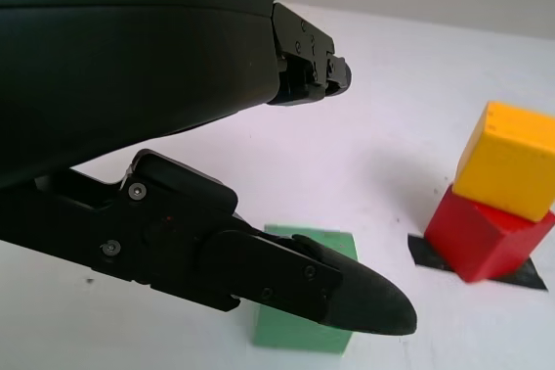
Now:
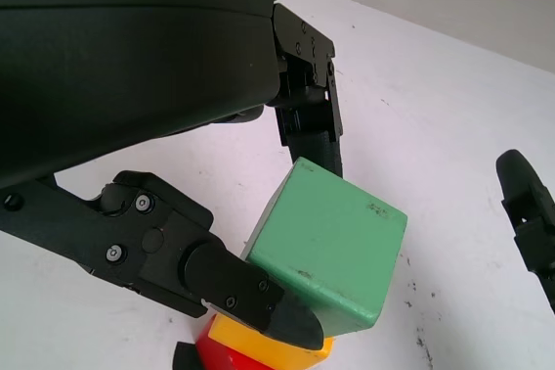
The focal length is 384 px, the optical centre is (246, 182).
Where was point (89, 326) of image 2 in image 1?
[335, 217]
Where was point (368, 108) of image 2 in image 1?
[537, 94]
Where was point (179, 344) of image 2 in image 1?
[409, 235]
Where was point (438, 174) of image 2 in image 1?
out of view
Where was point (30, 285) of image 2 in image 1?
[286, 191]
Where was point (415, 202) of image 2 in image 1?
out of view
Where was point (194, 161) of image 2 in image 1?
[387, 129]
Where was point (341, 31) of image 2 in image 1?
[490, 48]
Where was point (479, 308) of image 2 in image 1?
out of view
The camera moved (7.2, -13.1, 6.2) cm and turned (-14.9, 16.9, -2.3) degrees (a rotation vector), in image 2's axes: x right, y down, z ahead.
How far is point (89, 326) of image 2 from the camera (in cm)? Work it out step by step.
In image 1: (335, 217)
Lens distortion: small
With the camera's turn undone = (335, 217) rotated by (14.9, -16.9, 2.3) degrees = (220, 117)
Parallax in y = 117 − 326 = -209 px
Pixels from centre = 117 − 182 = -65 px
Depth = (focal length × move down − pixels from centre × move ahead) / parallax = (384 × (-13.1) − (-65) × 6.2) / (-209) = (-5030.4 − (-403)) / (-209) = -4627.4 / (-209) = 22.1 cm
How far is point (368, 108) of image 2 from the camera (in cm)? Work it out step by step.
In image 1: (537, 94)
Lens distortion: small
With the camera's turn undone = (537, 94) rotated by (14.9, -16.9, 2.3) degrees = (408, 13)
Parallax in y = 13 − 108 = -95 px
Pixels from centre = 13 − 182 = -169 px
Depth = (focal length × move down − pixels from centre × move ahead) / parallax = (384 × (-13.1) − (-169) × 6.2) / (-95) = (-5030.4 − (-1047.8)) / (-95) = -3982.6 / (-95) = 41.9 cm
